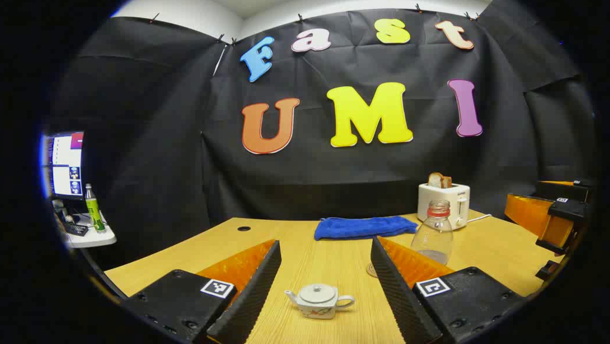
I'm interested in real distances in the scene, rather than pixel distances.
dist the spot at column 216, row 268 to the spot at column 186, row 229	882 mm
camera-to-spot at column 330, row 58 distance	708 mm
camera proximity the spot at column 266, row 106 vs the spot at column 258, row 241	the spot at column 258, row 241
